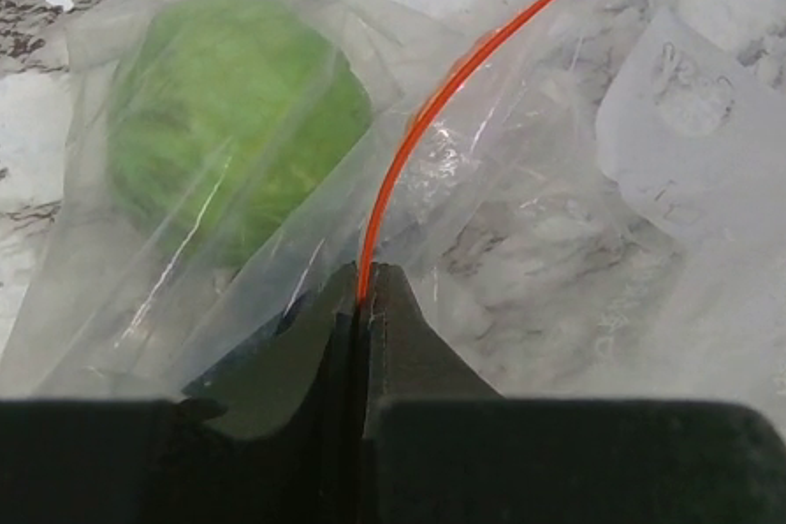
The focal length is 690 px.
- Is the green fruit's width under 0.04 m?
= nope
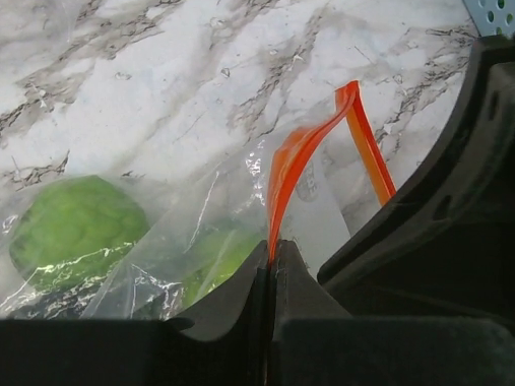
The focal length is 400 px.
- Is the lime-green fruit at [81, 223]'s width under 0.028 m?
= nope
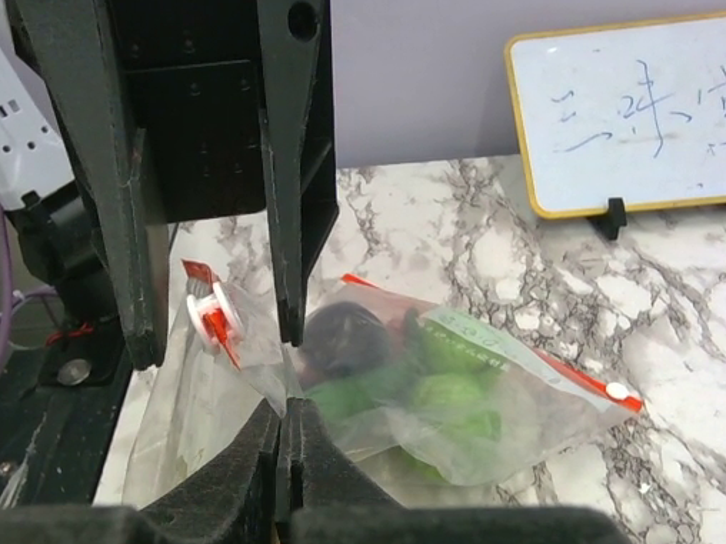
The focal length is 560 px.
- Is the bag at [409, 373]'s width under 0.05 m?
= nope
